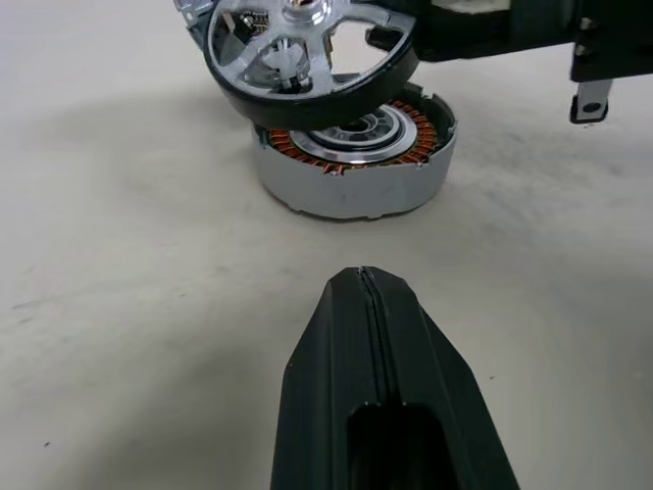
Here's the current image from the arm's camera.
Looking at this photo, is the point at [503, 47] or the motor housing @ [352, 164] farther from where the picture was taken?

the motor housing @ [352, 164]

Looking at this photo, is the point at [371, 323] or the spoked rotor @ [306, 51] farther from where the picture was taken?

the spoked rotor @ [306, 51]

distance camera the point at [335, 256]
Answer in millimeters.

158 mm

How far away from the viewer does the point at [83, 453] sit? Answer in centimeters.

10.5 cm

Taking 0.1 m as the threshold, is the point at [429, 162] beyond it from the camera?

yes

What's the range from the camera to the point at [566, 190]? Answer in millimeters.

187 mm

